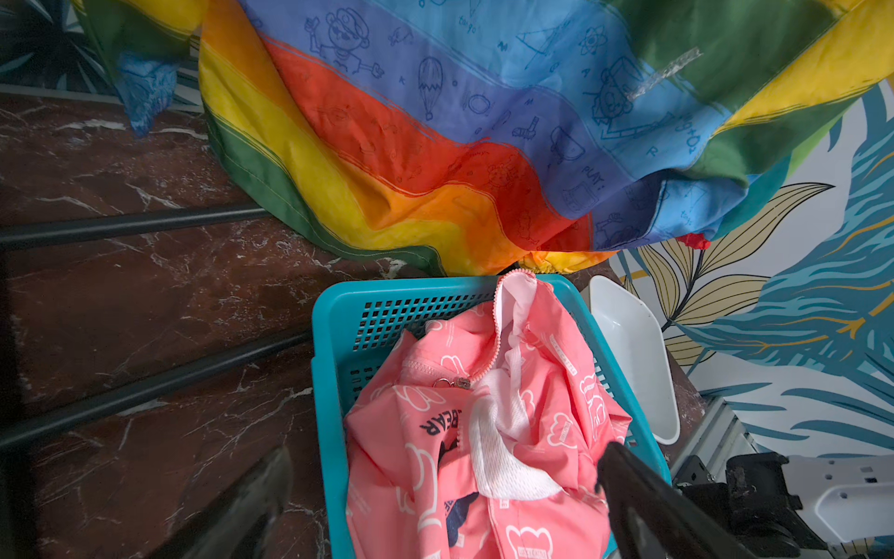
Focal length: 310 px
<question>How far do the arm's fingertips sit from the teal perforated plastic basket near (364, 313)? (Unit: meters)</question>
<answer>0.224</answer>
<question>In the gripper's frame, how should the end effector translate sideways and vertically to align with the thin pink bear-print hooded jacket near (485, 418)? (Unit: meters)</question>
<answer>0.026 to the right and 0.082 down</answer>
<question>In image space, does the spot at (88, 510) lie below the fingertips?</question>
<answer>yes</answer>
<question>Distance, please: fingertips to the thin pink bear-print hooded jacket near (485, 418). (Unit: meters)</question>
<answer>0.120</answer>
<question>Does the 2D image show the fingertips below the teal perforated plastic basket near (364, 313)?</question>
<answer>yes</answer>
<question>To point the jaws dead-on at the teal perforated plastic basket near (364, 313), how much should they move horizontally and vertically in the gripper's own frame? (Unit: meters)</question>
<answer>0.079 to the left and 0.077 down</answer>
